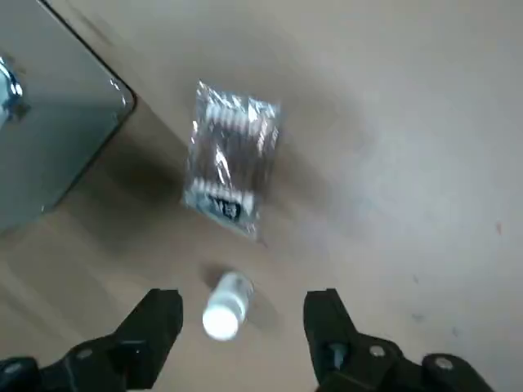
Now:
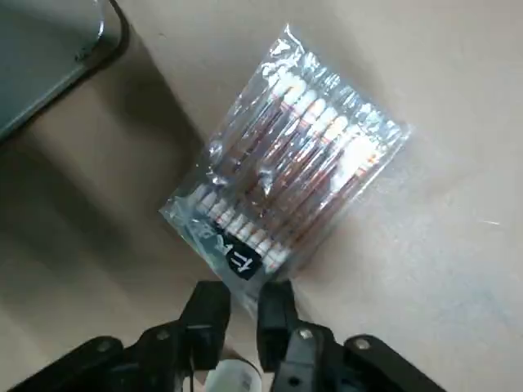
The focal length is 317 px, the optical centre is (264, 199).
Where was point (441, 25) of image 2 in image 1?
[290, 56]
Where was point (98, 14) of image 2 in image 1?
[120, 94]
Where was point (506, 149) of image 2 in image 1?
[346, 111]
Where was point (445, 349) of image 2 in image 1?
[353, 238]
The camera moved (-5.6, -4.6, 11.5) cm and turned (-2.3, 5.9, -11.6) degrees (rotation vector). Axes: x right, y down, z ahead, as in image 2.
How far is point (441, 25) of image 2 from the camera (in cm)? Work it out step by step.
In image 1: (290, 56)
Lens distortion: small
Without the rotation = (290, 56) rotated by (2.3, -5.9, 11.6) degrees = (288, 47)
Disparity in x = 288 − 441 = -153 px
Pixels from centre = 288 − 264 = 24 px
Depth = (focal length × move right − pixels from centre × move ahead) / disparity = (317 × (-5.6) − 24 × 11.5) / (-153) = (-1775.2 − 276) / (-153) = -2051.2 / (-153) = 13.4 cm
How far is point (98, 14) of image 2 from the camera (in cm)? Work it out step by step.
In image 1: (120, 94)
Lens distortion: small
Without the rotation = (120, 94) rotated by (2.3, -5.9, 11.6) degrees = (104, 42)
Disparity in y = 42 − 14 = 28 px
Pixels from centre = 42 − 199 = -157 px
Depth = (focal length × move down − pixels from centre × move ahead) / disparity = (317 × (-4.6) − (-157) × 11.5) / 28 = (-1458.2 − (-1805.5)) / 28 = 347.3 / 28 = 12.4 cm
